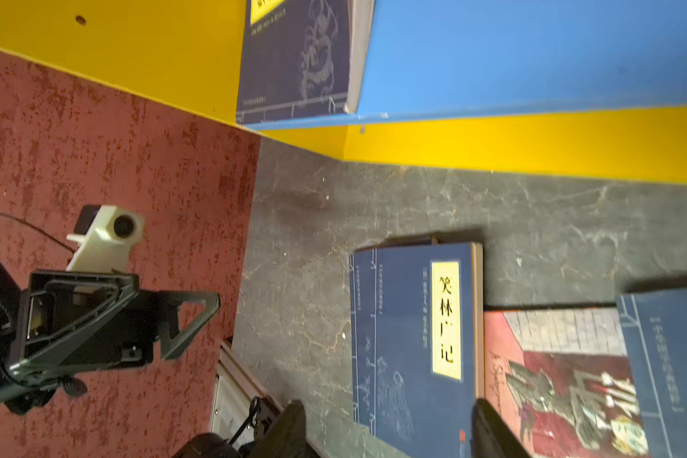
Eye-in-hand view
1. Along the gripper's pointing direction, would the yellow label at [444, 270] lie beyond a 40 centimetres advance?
No
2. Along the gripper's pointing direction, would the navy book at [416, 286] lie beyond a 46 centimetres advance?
No
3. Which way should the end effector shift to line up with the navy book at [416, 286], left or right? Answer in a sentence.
The navy book at [416, 286] lies to the gripper's right.
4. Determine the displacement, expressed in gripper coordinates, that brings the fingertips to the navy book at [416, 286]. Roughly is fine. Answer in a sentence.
The TCP reaches the navy book at [416, 286] after a tool-frame translation of 3 centimetres right, 9 centimetres down and 20 centimetres forward.
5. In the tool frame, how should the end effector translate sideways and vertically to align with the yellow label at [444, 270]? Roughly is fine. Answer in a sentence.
The sideways and vertical offset from the gripper's axis to the yellow label at [444, 270] is 6 centimetres right and 7 centimetres down.
